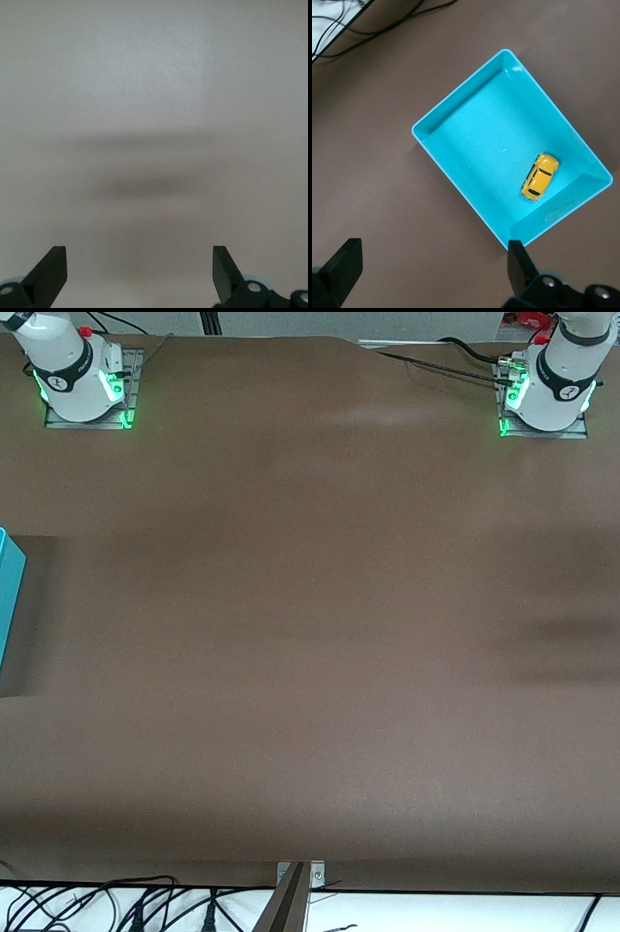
The car at column 539, row 176 appears at a camera distance of five hundred thirty-eight millimetres.
The spot at column 473, row 256 appears at a camera distance of five hundred ninety-five millimetres.
The spot at column 366, row 149 appears at a camera distance of five hundred ninety-two millimetres.
The spot at column 423, row 139 appears at a camera distance of five hundred twenty-one millimetres.
The spot at column 327, row 108 appears at a camera distance of five hundred ninety millimetres.
